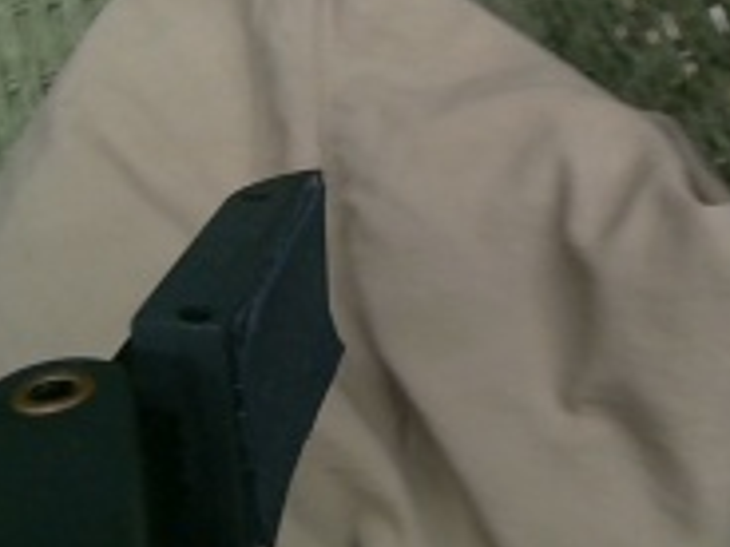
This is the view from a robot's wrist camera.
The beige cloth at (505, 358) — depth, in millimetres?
approx. 174 millimetres
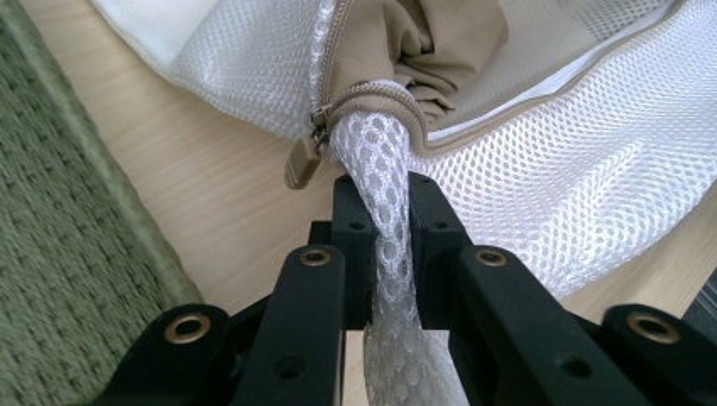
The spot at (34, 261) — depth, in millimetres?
approx. 215 millimetres
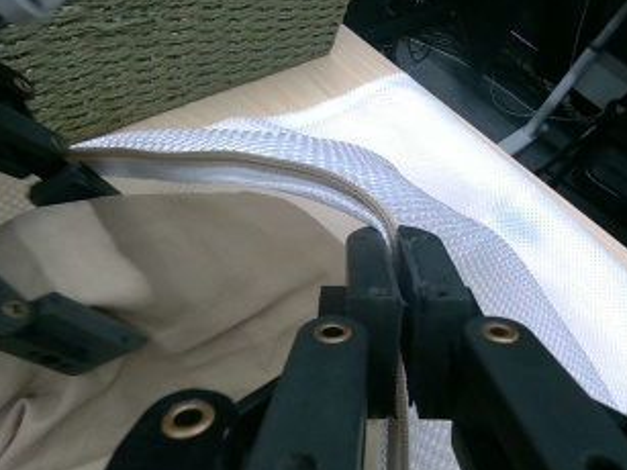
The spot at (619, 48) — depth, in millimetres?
approx. 1304 millimetres
